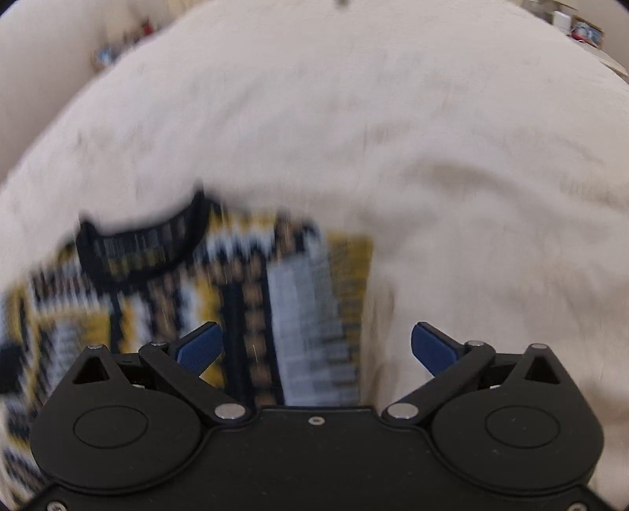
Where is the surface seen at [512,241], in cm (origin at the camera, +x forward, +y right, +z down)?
(17.2, 13.4, -1.3)

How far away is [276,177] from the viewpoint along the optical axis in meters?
0.239

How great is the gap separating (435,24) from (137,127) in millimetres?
624

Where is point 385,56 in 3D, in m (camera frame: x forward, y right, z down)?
(0.356, 0.098, -0.308)

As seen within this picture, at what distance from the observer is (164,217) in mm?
243

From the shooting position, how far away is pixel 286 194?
0.741 ft

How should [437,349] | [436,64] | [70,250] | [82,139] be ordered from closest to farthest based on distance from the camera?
[437,349] < [70,250] < [436,64] < [82,139]

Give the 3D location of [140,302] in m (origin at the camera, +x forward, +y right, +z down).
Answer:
(0.197, -0.141, 0.033)

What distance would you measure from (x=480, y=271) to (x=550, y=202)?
95 mm

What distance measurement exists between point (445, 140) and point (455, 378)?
0.752 feet

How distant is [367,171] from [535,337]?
174 millimetres

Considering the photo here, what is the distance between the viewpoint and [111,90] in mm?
530

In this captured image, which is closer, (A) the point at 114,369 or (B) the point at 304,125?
(A) the point at 114,369

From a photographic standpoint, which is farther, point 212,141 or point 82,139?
point 82,139

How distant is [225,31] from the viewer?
0.594 meters

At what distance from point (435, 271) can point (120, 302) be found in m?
0.243

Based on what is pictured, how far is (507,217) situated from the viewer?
182 mm

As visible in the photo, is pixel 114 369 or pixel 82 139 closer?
pixel 114 369

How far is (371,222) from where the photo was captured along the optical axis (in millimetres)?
200

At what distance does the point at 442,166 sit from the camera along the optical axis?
0.217m

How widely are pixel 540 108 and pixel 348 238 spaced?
306mm

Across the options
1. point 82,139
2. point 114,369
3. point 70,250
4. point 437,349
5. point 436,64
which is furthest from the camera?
point 82,139

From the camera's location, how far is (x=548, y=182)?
0.186 meters
